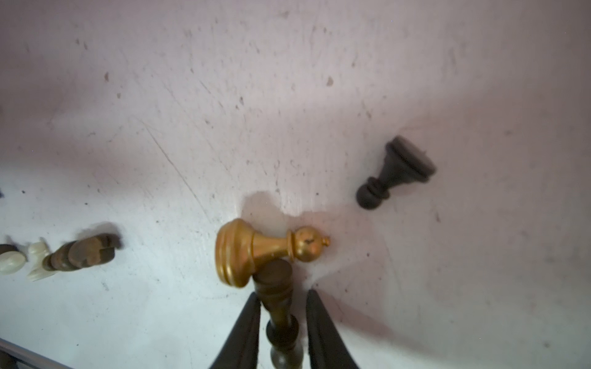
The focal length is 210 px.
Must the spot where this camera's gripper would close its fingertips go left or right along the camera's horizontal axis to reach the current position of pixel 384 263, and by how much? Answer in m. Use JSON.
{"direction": "right", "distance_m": 0.040}

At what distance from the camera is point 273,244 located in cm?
8.5

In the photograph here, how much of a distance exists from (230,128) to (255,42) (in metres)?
0.031

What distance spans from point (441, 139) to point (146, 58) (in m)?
0.118

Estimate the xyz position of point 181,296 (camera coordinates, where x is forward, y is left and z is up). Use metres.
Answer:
(0.124, 0.062, -0.064)

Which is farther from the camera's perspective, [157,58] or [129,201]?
[129,201]

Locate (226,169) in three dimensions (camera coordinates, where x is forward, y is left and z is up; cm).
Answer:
(9.2, 2.6, 0.6)

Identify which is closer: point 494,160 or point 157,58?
point 494,160

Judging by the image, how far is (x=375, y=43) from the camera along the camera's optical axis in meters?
0.065

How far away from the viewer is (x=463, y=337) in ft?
0.270

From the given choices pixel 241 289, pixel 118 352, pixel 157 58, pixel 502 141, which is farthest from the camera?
pixel 118 352

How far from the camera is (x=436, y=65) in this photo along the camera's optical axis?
6.2 cm

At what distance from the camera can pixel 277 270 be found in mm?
87

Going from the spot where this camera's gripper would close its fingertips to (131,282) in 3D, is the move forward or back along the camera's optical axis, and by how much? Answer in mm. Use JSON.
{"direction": "forward", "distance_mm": 40}

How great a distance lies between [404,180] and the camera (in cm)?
6.7

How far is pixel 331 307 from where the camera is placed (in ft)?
0.318

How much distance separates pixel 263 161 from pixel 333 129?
0.099 ft

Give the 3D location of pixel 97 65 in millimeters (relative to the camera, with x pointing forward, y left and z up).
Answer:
(97, 88, 52)

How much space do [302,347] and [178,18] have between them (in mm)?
148

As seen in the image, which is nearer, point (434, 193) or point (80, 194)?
point (434, 193)

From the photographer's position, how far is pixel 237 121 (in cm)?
8.4

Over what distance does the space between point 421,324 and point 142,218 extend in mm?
145

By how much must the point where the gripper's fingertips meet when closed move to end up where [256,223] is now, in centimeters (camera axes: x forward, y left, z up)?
(0.0, 1.4, 3.4)

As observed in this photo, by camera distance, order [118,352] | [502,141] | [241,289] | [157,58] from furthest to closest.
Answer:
1. [118,352]
2. [241,289]
3. [157,58]
4. [502,141]

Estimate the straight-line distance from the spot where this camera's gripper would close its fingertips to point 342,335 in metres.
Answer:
0.032

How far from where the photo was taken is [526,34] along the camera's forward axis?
56mm

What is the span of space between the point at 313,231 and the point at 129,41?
10.9cm
